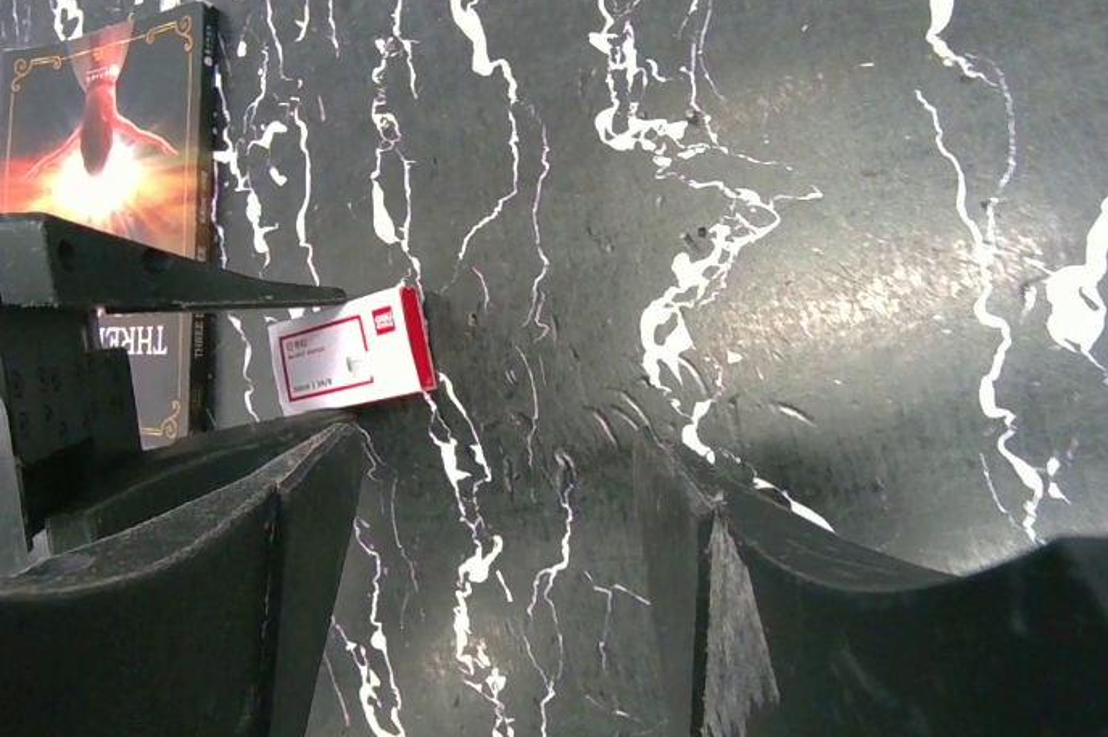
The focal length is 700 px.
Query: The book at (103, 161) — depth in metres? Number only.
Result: 0.350
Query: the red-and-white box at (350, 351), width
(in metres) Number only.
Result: 0.038
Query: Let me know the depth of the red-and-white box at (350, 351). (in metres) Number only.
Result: 0.269
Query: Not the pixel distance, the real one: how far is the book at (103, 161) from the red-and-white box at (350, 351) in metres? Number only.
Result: 0.193
